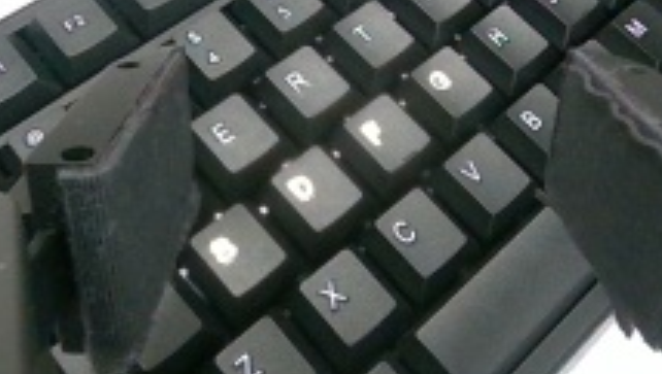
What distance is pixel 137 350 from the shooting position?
0.08 m

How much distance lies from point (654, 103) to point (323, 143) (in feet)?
0.24

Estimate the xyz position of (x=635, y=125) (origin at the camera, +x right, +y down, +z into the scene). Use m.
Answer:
(0.033, -0.007, 0.072)

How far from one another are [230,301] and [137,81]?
0.04 m

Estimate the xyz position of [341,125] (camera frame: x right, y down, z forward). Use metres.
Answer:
(0.002, -0.012, 0.134)

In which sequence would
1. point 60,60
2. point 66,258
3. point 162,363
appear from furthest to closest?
point 60,60, point 162,363, point 66,258

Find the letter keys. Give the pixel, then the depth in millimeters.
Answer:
[375,122], 134 millimeters

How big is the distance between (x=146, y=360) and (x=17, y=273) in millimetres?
51

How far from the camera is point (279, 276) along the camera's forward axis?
0.399 feet

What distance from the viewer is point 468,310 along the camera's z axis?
0.402ft

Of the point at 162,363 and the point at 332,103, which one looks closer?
the point at 162,363

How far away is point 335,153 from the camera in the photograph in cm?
13.4

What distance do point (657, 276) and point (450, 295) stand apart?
5.6 centimetres

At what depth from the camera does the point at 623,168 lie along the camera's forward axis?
0.248ft

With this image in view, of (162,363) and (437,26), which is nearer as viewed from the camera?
(162,363)

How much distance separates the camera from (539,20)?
0.494 feet

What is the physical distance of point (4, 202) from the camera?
7.5 centimetres

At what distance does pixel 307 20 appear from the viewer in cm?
14.2
